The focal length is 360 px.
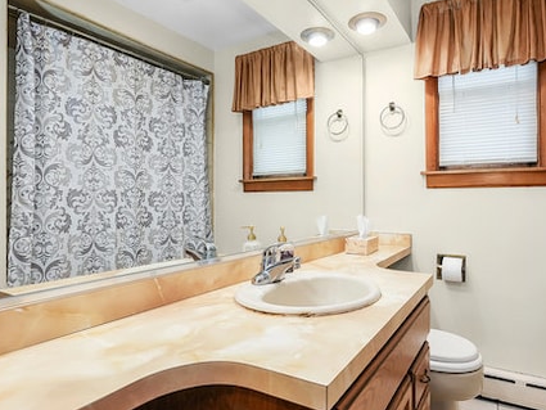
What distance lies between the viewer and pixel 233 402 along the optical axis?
74cm

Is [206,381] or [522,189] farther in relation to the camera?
[522,189]

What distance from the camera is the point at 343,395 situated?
709mm

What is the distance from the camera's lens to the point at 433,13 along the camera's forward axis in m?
2.09

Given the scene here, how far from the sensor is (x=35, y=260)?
81 centimetres

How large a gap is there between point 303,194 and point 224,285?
0.64 metres

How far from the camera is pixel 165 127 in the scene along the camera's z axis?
105cm

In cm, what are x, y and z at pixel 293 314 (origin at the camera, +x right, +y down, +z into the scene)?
(6, 29, 97)

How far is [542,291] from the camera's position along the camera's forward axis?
72.8 inches

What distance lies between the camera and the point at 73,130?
847 millimetres

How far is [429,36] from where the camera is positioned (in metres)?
2.09

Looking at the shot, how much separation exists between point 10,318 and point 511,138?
224cm

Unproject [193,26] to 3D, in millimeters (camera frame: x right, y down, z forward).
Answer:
(-238, -543, 1143)

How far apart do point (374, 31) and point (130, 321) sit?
1937 mm

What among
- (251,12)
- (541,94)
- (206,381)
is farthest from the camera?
(541,94)

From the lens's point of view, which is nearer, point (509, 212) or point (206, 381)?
point (206, 381)

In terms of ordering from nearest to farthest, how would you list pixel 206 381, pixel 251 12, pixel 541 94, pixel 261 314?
pixel 206 381
pixel 261 314
pixel 251 12
pixel 541 94

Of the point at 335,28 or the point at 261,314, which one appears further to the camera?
the point at 335,28

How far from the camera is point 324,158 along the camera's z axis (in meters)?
1.87

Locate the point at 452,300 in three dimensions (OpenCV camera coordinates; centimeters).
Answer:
(108, 57, 210)

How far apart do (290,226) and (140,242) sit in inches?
31.9

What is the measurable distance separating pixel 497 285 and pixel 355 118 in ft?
4.12

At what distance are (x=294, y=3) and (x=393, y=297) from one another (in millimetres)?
1357
